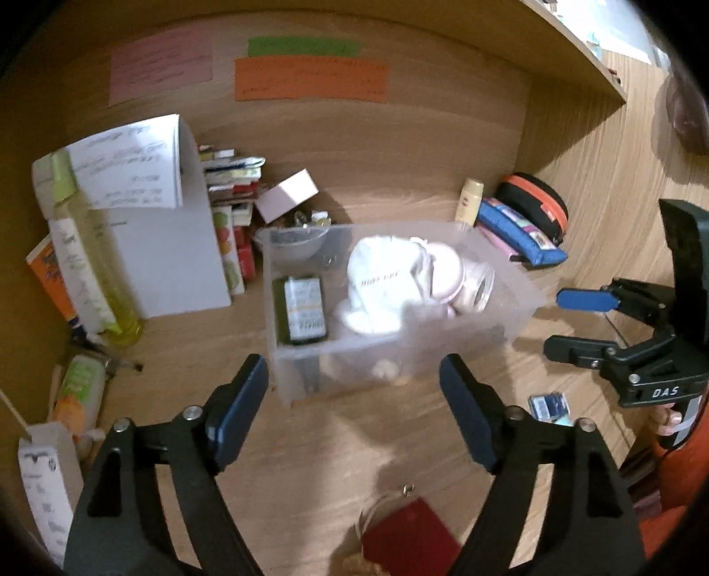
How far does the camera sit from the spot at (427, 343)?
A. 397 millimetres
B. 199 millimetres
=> B
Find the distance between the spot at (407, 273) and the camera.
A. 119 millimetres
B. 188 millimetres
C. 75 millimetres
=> B
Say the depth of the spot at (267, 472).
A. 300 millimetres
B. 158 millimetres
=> B
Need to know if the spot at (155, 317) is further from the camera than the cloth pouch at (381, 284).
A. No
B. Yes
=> B
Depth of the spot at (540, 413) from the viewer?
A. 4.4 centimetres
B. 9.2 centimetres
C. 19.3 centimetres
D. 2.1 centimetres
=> C
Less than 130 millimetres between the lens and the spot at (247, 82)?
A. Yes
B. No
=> B
